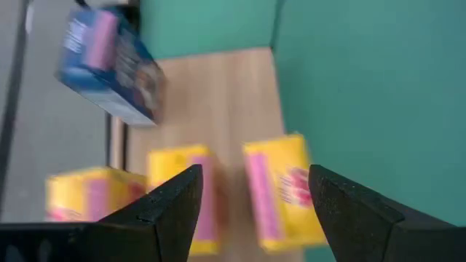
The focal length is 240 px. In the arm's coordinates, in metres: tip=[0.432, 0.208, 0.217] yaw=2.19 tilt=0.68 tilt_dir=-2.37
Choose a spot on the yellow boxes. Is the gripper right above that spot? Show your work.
Yellow boxes: at (280, 191)
Spot straight below the gripper: (259, 184)
Offset right in the image ~ 0.013 m
Offset up in the image ~ -0.004 m
Image right, in the arm's axes = (cos(yaw), sin(yaw)) = (cos(2.19), sin(2.19)) = (-0.580, 0.814)
Image up, in the arm's axes = (-sin(yaw), cos(yaw)) = (-0.814, -0.580)
Move = offset right * image right + offset up * image up = 0.013 * (-0.580, 0.814) + (-0.004) * (-0.814, -0.580) = (-0.004, 0.013) m
New position = tip + move = (0.432, 0.208) + (-0.004, 0.013) = (0.428, 0.221) m
Distance to move = sqrt((-0.004)**2 + 0.013**2) = 0.014 m
Lined up (within 0.02 m)? 0.014 < 0.02, so yes
